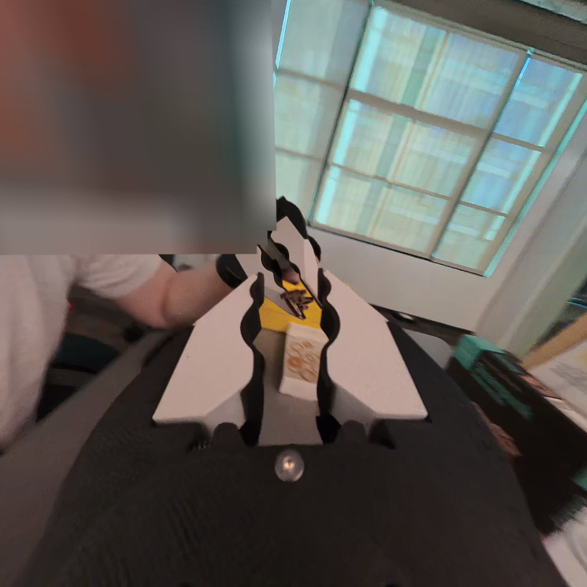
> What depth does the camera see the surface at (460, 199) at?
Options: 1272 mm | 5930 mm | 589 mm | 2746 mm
2746 mm
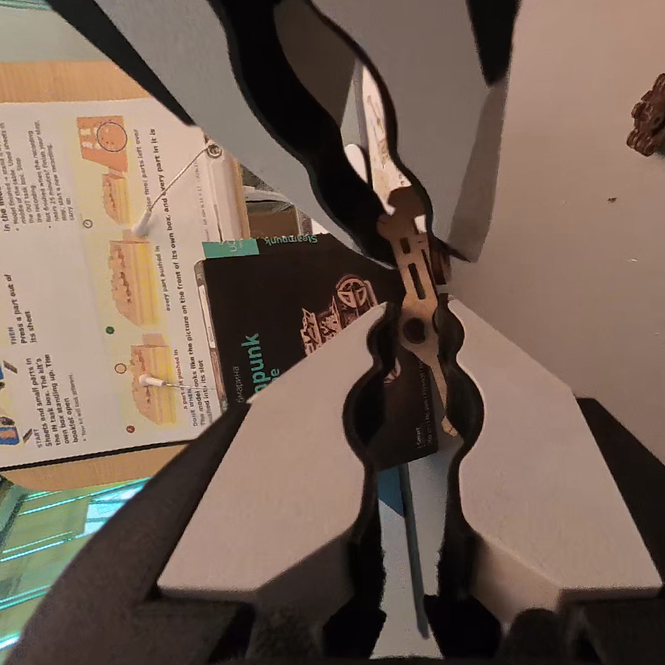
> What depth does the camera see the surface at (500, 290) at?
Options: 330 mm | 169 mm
330 mm
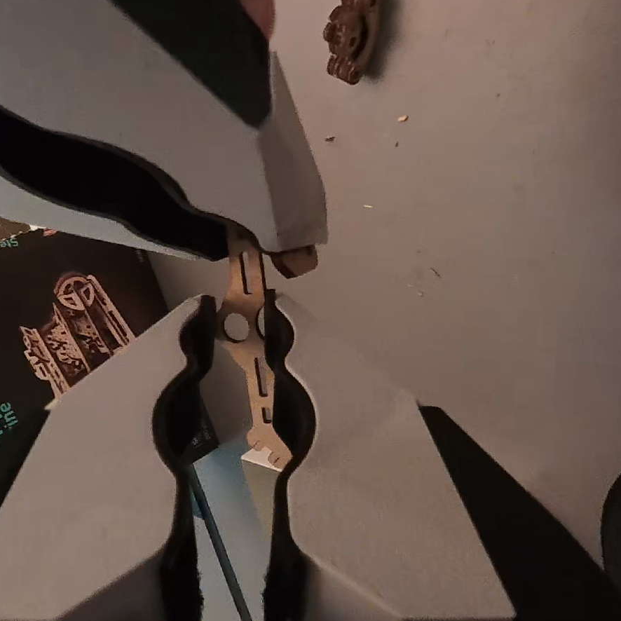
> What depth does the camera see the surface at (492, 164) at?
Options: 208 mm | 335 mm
208 mm
